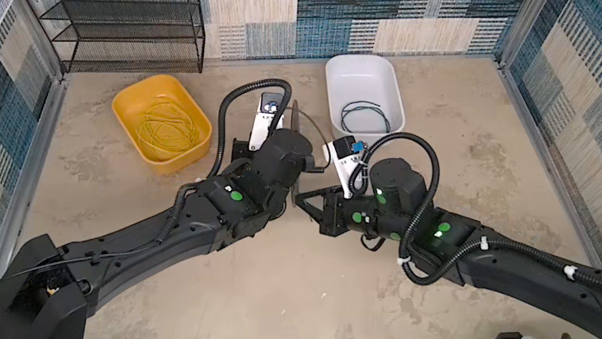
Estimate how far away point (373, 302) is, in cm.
84.6
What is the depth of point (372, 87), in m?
1.174
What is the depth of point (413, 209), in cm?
61.2
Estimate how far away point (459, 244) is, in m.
0.582
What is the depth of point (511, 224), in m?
0.941
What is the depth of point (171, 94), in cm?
113.2
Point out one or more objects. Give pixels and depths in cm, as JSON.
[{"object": "black wire mesh shelf", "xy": [107, 2], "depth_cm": 112.6}]
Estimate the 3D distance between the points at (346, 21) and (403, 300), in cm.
67.0
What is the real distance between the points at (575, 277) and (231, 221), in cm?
37.2
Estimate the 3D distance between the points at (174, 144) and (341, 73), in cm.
44.3
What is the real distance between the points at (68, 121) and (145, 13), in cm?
31.9
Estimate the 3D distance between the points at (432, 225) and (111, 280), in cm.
41.4
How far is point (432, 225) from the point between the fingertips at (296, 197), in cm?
23.2
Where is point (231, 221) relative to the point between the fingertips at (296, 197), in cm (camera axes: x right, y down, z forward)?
-9.4, -1.7, -23.2
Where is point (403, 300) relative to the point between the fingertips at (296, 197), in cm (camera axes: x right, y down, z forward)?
19.7, 19.8, 6.2
